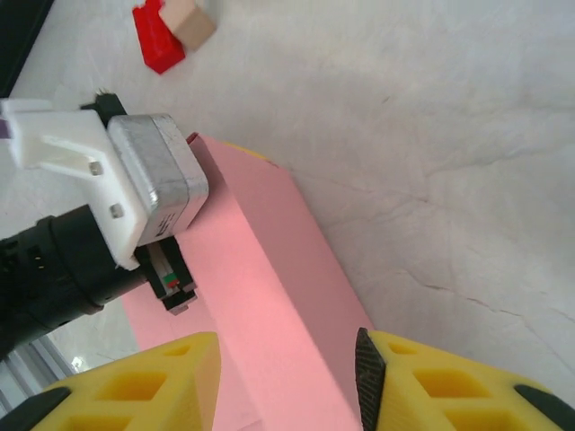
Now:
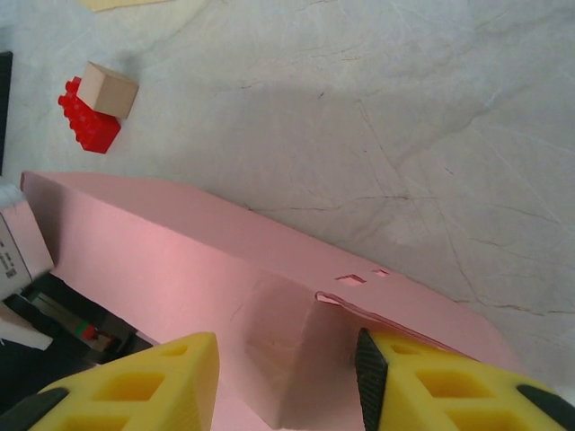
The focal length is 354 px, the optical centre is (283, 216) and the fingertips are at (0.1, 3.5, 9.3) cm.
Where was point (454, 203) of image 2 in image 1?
[461, 216]
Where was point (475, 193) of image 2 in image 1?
[479, 214]
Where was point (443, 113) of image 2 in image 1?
[476, 148]
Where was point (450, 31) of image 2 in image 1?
[502, 91]
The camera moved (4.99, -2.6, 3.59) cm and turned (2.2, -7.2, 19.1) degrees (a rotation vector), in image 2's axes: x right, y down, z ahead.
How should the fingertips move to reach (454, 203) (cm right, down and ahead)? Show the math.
Same point in image 1: (461, 216)
Lens distortion: small
Corrected for the turn = (461, 216) rotated by (-2.2, 7.2, -19.1) degrees = (511, 160)
Disparity in x = 511 - 454 = 57 px
Pixels from centre = 511 - 283 = 228 px
Depth = (focal length * move right - pixels from centre * move ahead) / disparity = (354 * 4.99 - 228 * 3.59) / 57 = (1766.46 - 818.52) / 57 = 947.94 / 57 = 16.6 cm
Right of the camera = (x - centre x) * depth / focal length = (454 - 283) * 16.6 / 354 = 8.0 cm
Down from the camera = (y - centre y) * depth / focal length = (203 - 216) * 16.6 / 354 = -0.6 cm
Offset = (right, down, depth) - fingertips = (8.0, -0.6, 16.6) - (0.1, 3.5, 9.3) = (7.9, -4.1, 7.3) cm
Between the fingers? no
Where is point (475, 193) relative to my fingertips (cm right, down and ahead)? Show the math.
Same point in image 1: (479, 214)
Lens distortion: small
Corrected for the turn = (479, 214) rotated by (-2.2, 7.2, -19.1) degrees = (530, 151)
Disparity in x = 530 - 475 = 55 px
Pixels from centre = 530 - 283 = 247 px
Depth = (focal length * move right - pixels from centre * move ahead) / disparity = (354 * 4.99 - 247 * 3.59) / 55 = (1766.46 - 886.73) / 55 = 879.73 / 55 = 16.0 cm
Right of the camera = (x - centre x) * depth / focal length = (475 - 283) * 16.0 / 354 = 8.7 cm
Down from the camera = (y - centre y) * depth / focal length = (193 - 216) * 16.0 / 354 = -1.0 cm
Offset = (right, down, depth) - fingertips = (8.7, -1.0, 16.0) - (0.1, 3.5, 9.3) = (8.6, -4.5, 6.7) cm
Between the fingers? no
